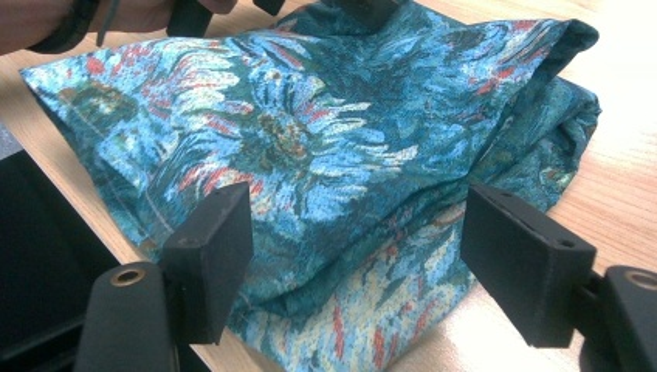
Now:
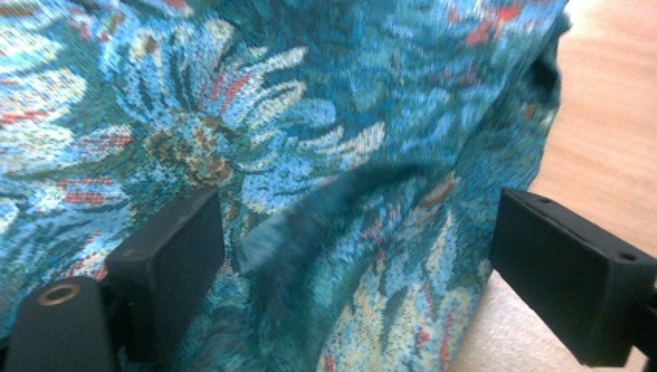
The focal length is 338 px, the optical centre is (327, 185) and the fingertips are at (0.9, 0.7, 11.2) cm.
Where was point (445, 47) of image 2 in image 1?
[464, 98]
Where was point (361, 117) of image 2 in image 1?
[402, 141]
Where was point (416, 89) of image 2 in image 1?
[440, 121]
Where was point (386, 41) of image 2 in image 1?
[423, 94]
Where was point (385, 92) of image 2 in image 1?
[419, 124]
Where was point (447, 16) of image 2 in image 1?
[467, 81]
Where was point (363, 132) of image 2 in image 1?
[402, 150]
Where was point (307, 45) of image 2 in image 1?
[372, 102]
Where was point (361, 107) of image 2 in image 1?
[403, 136]
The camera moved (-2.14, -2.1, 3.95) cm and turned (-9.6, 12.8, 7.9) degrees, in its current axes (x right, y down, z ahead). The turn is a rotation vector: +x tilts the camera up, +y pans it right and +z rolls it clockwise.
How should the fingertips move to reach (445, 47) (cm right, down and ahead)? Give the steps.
In image 1: (464, 98)
Lens distortion: small
Without the rotation = (464, 98) rotated by (9.6, -12.8, -7.9) degrees = (371, 28)
Parallax in x = 371 − 445 = -74 px
Pixels from centre = 371 − 327 = 44 px
Depth = (focal length × move right − pixels from centre × move ahead) ÷ parallax = (338 × (-2.14) − 44 × 3.95) ÷ (-74) = (-723.32 − 173.8) ÷ (-74) = -897.12 ÷ (-74) = 12.1 cm
Right of the camera = (x − centre x) × depth ÷ focal length = (445 − 327) × 12.1 ÷ 338 = 4.2 cm
Down from the camera = (y − centre y) × depth ÷ focal length = (47 − 185) × 12.1 ÷ 338 = -4.9 cm
Offset = (right, down, depth) − fingertips = (4.2, -4.9, 12.1) − (0.9, 0.7, 11.2) = (3.3, -5.6, 0.9) cm
Would closing now pinch that exact spot? no
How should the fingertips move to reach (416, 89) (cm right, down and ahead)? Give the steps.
In image 1: (440, 121)
Lens distortion: small
Without the rotation = (440, 121) rotated by (9.6, -12.8, -7.9) degrees = (351, 54)
Parallax in x = 351 − 416 = -65 px
Pixels from centre = 351 − 327 = 24 px
Depth = (focal length × move right − pixels from centre × move ahead) ÷ parallax = (338 × (-2.14) − 24 × 3.95) ÷ (-65) = (-723.32 − 94.8) ÷ (-65) = -818.12 ÷ (-65) = 12.6 cm
Right of the camera = (x − centre x) × depth ÷ focal length = (416 − 327) × 12.6 ÷ 338 = 3.3 cm
Down from the camera = (y − centre y) × depth ÷ focal length = (89 − 185) × 12.6 ÷ 338 = -3.6 cm
Offset = (right, down, depth) − fingertips = (3.3, -3.6, 12.6) − (0.9, 0.7, 11.2) = (2.4, -4.3, 1.4) cm
Would closing now pinch that exact spot? no
